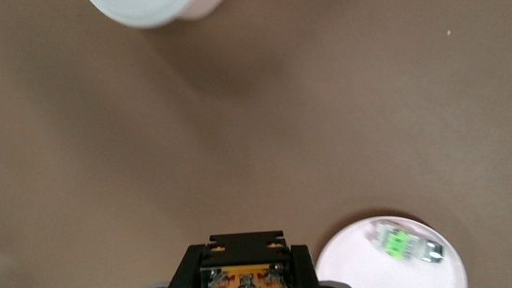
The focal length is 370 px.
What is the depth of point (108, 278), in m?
0.543
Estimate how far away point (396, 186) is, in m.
0.459
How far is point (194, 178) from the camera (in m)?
0.500
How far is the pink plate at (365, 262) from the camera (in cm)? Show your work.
Actual size ≈ 17.7 cm
Edge pixels: (325, 246), (467, 283)
Size in the image = √((467 − 325)² + (283 − 246)²) = 147 px
Depth = focal length × actual size / size in the image = 370 × 17.7 / 147 = 44.6 cm
